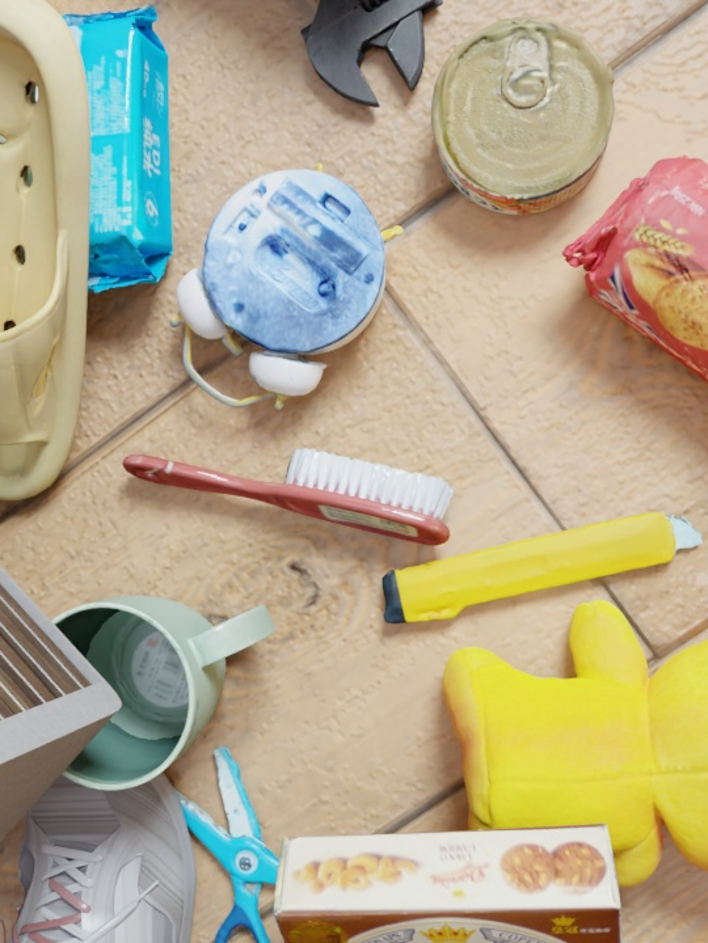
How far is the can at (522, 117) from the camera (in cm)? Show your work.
Edge pixels: (522, 19), (522, 215)
Actual size across the view ≈ 9.5 cm
Size in pixels = 215 - 19 = 196 px
Focal length ≈ 1200 px
Distance from the camera = focal length × actual size / size in pixels = 1200 × 9.5 / 196 = 58.2 cm
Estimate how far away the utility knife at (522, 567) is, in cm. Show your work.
Edge pixels: (385, 603), (696, 529)
Actual size across the view ≈ 15.8 cm
Size in pixels = √((696 - 385)² + (603 - 529)²) = 320 px
Distance from the camera = focal length × actual size / size in pixels = 1200 × 15.8 / 320 = 59.2 cm
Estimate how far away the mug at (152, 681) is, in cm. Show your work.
Edge pixels: (55, 624), (273, 624)
Actual size across the view ≈ 10.6 cm
Size in pixels = 273 - 55 = 218 px
Distance from the camera = focal length × actual size / size in pixels = 1200 × 10.6 / 218 = 58.3 cm
